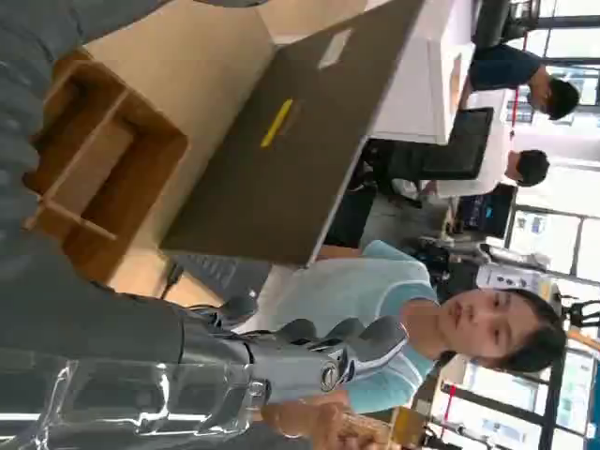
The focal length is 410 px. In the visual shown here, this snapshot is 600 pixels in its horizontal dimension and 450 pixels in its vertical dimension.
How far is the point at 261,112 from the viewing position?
1.730ft

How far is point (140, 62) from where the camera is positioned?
42.6 centimetres

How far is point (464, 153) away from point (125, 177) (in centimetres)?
201.6

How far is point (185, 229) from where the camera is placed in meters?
0.480

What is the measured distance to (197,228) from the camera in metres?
0.464

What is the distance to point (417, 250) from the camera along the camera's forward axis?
99.20 inches

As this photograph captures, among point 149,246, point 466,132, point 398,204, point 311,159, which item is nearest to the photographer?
point 311,159

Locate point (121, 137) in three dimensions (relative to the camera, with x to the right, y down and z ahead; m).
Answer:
(-0.146, -0.072, 0.333)

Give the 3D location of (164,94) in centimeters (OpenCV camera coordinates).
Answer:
(-15.3, -14.8, 46.0)

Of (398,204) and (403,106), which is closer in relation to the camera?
(403,106)

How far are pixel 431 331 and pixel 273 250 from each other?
571mm

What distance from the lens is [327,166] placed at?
37.2 cm

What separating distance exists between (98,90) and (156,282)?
0.866 ft

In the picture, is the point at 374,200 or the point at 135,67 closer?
the point at 135,67

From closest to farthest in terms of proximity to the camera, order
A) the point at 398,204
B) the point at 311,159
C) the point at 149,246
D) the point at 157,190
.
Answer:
the point at 157,190, the point at 311,159, the point at 149,246, the point at 398,204

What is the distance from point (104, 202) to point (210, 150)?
23.8 centimetres

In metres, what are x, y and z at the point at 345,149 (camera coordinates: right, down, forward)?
(0.041, -0.069, 0.370)

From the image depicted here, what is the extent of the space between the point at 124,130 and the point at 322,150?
176 mm

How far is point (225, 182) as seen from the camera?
482 mm

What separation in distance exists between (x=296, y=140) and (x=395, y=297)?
569mm

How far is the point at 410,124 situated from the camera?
0.655 metres

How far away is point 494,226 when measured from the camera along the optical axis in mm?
2586
